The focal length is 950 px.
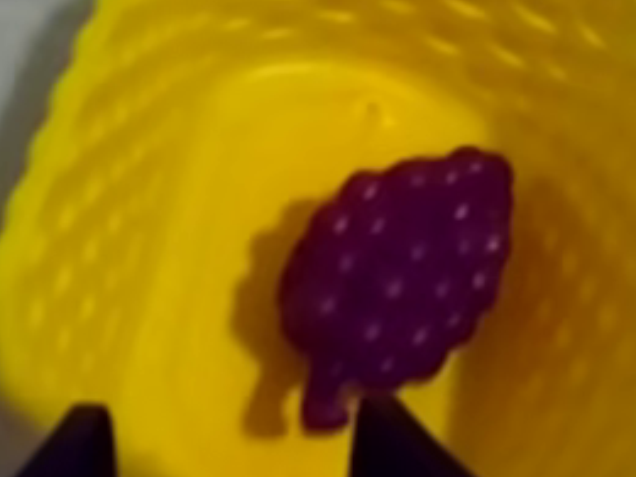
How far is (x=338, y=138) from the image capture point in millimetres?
384

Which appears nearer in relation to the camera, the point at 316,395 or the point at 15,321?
the point at 15,321

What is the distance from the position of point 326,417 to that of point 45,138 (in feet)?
0.47

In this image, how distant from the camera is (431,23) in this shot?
1.236 ft

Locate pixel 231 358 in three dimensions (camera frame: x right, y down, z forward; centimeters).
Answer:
(-3.1, 4.3, 34.0)

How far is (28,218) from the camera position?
236mm

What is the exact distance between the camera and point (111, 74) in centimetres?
28.7

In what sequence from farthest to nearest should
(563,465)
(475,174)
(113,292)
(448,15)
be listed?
(448,15)
(475,174)
(113,292)
(563,465)

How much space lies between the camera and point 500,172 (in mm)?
352

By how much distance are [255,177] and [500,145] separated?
104mm

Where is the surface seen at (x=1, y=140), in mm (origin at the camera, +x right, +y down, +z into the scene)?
(-128, -40, 368)

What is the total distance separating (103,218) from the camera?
296 millimetres

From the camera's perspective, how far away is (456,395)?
0.34 metres

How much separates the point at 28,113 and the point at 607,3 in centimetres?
23.4

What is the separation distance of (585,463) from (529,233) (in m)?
0.12

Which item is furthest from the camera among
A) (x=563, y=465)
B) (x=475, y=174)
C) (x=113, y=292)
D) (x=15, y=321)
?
(x=475, y=174)

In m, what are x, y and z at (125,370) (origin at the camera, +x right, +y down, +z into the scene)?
(-0.067, 0.046, 0.325)

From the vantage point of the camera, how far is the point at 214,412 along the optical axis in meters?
0.33

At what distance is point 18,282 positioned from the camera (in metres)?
0.23

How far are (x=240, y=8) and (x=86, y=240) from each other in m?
0.13

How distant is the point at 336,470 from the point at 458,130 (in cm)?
15.2

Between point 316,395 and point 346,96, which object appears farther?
point 346,96
